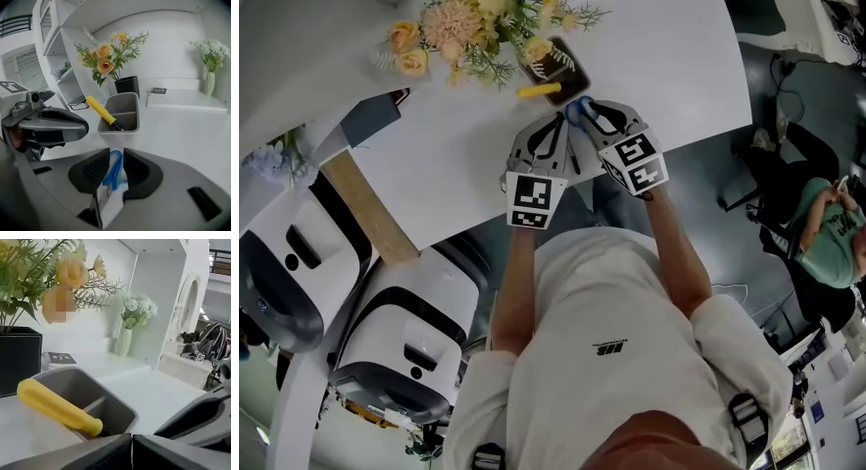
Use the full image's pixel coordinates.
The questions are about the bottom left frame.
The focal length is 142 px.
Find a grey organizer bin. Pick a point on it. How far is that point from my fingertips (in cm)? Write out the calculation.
Where the fingertips would meet: pixel (141, 430), depth ~ 11.0 cm
Grey organizer bin: pixel (108, 403), depth ~ 20.1 cm
Forward = object depth - fingertip depth = 20.1 - 11.0 = 9.1 cm
Right of the fingertips ~ -4.1 cm
Down from the fingertips ~ 0.3 cm
Total distance = sqrt(forward**2 + right**2 + down**2) = sqrt(9.1**2 + (-4.1)**2 + 0.3**2) = 10.0 cm
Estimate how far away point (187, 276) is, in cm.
118.7
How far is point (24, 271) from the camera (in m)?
0.114
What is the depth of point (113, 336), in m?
0.678
